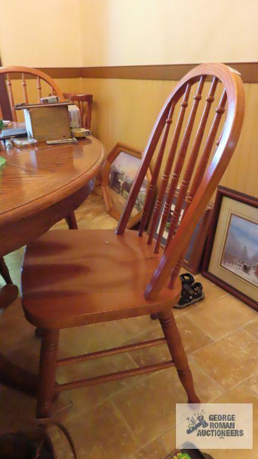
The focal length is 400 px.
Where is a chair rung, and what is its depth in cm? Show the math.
Pixel: (114, 376)
Edges: (55, 389), (174, 364)
Apparent size = sqrt((174 - 55)**2 + (389 - 364)**2) = 122 px
Real size ~ 31.9 cm
Distance = focal length * real size / apparent size = 400 * 31.9 / 122 = 104.6 cm
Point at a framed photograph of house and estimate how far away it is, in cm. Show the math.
Pixel: (123, 181)
Edges: (121, 143), (127, 227)
Apparent size = sqrt((127 - 121)**2 + (227 - 143)**2) = 84 px
Real size ~ 49.8 cm
Distance = focal length * real size / apparent size = 400 * 49.8 / 84 = 237.1 cm
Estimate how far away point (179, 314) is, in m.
1.545
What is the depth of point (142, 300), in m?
0.976
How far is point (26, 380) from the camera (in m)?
1.206
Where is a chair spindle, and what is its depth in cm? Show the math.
Pixel: (201, 172)
Edges: (169, 287), (224, 89)
Apparent size = sqrt((224 - 169)**2 + (287 - 89)**2) = 205 px
Real size ~ 47.7 cm
Distance = focal length * real size / apparent size = 400 * 47.7 / 205 = 93.1 cm
